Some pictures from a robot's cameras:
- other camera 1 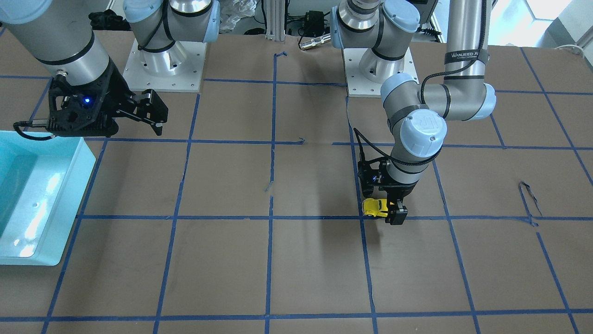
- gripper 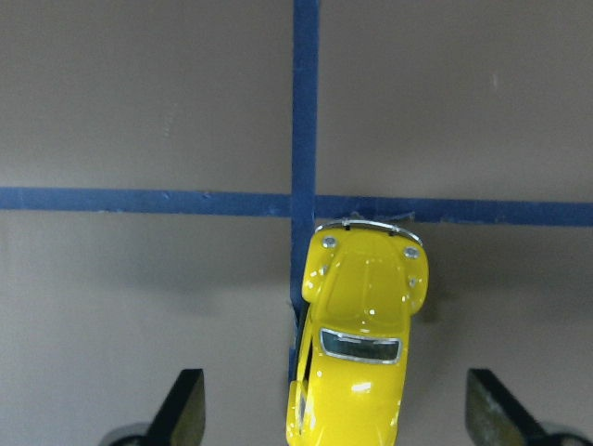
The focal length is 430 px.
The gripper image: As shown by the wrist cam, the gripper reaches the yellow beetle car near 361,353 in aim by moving up.
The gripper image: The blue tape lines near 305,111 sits 104mm from the gripper's fingertips.
